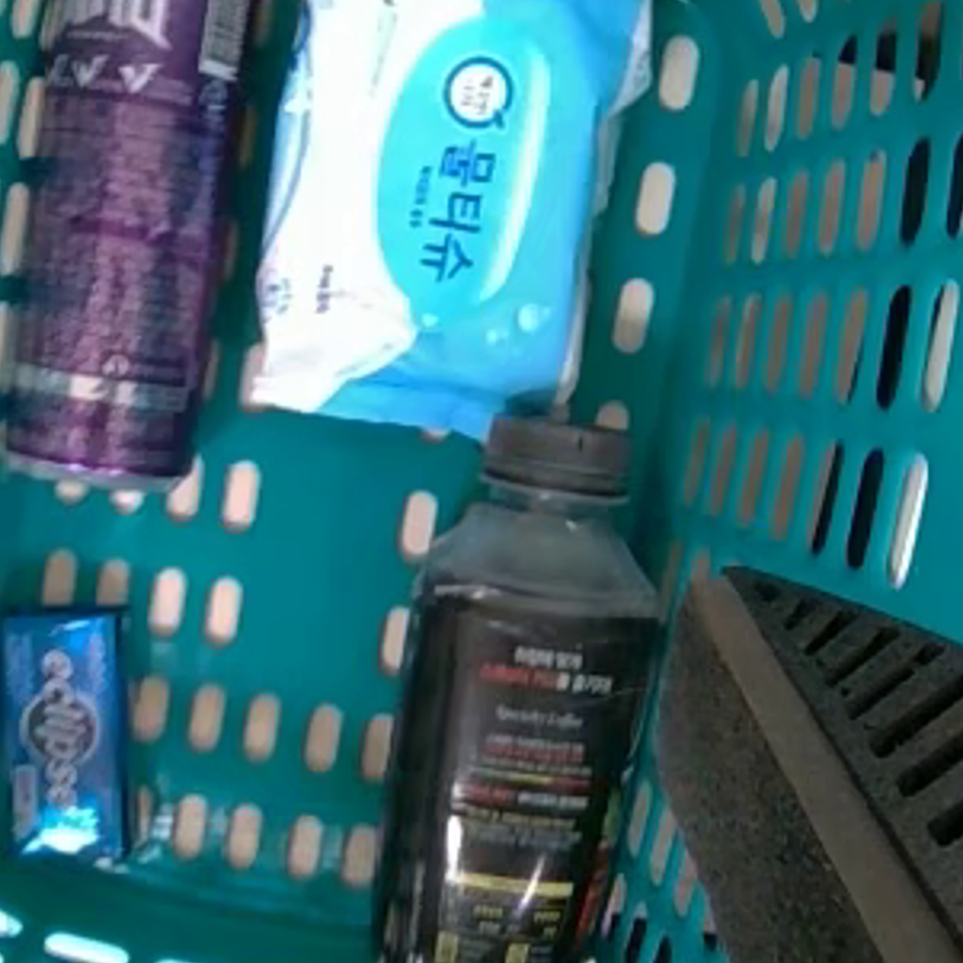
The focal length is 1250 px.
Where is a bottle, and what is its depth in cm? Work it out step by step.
Position in the image: (539, 612)
Endpoints: (403, 700), (634, 738)
Span in the image = √((634 - 403)² + (738 - 700)²) = 234 px
Actual span ≈ 6.1 cm
Distance = focal length · actual span / span in the image = 1250 · 6.1 / 234 = 32.6 cm
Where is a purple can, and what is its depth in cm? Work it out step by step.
Position in the image: (148, 27)
Endpoints: (37, 178), (228, 204)
Span in the image = √((228 - 37)² + (204 - 178)²) = 193 px
Actual span ≈ 5.1 cm
Distance = focal length · actual span / span in the image = 1250 · 5.1 / 193 = 33.0 cm
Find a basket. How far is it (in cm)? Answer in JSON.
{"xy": [923, 235], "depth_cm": 24.7}
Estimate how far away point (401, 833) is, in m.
0.340
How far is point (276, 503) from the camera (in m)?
0.390
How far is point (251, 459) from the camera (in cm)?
38.9
